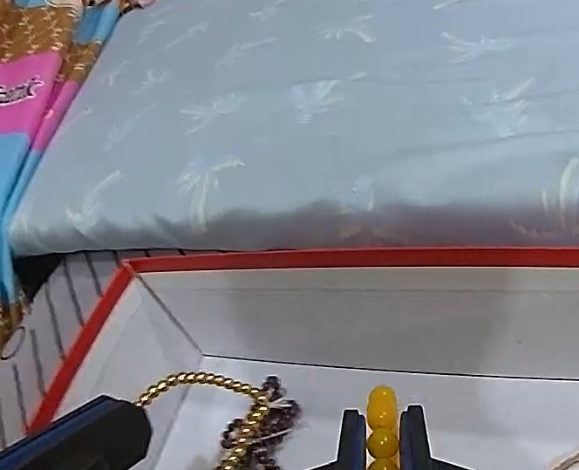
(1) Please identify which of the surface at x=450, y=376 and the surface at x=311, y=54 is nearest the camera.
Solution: surface at x=450, y=376
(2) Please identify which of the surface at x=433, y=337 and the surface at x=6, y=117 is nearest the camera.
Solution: surface at x=433, y=337
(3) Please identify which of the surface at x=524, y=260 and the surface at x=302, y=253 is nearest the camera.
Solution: surface at x=524, y=260
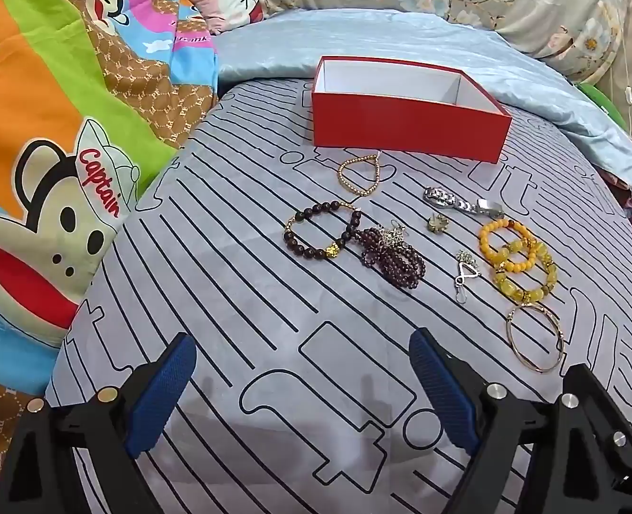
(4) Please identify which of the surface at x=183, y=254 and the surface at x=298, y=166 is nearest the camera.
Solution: surface at x=183, y=254
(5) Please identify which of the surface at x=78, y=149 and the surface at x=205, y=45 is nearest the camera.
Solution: surface at x=78, y=149
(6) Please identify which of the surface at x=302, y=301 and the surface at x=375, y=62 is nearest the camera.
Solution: surface at x=302, y=301
